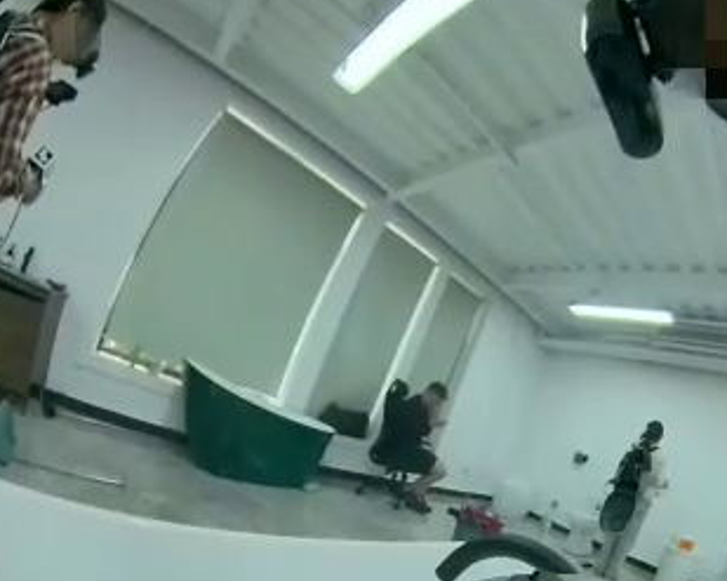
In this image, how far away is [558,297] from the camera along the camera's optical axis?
3.956 metres

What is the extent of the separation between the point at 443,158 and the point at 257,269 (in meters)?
1.915

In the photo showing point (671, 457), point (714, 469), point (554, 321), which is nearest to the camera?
point (714, 469)

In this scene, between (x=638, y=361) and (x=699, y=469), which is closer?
(x=699, y=469)

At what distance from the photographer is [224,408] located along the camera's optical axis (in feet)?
8.393

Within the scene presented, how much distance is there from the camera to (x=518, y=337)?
4.558 metres

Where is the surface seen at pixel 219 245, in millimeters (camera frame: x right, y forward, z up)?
(-1264, 3421, 415)

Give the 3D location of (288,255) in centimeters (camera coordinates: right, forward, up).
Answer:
(-70.9, 367.7, 33.7)

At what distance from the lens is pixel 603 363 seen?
12.899 ft

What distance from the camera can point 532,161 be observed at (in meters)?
2.603

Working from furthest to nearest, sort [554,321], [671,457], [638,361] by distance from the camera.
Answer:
1. [554,321]
2. [638,361]
3. [671,457]

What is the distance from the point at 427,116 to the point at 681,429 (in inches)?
163.20

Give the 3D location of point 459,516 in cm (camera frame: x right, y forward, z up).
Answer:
(53.9, 197.7, -147.2)

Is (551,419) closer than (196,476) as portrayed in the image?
No

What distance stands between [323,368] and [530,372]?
2.931 metres

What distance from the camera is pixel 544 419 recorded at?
426.1 centimetres

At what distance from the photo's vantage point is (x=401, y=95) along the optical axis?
280.2cm

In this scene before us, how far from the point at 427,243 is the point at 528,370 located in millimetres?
2328

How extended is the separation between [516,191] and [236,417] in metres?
2.865

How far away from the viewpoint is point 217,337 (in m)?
3.385

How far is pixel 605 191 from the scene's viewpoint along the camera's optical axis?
237.9 centimetres

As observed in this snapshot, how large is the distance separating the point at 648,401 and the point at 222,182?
5.092m

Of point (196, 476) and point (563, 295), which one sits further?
point (563, 295)
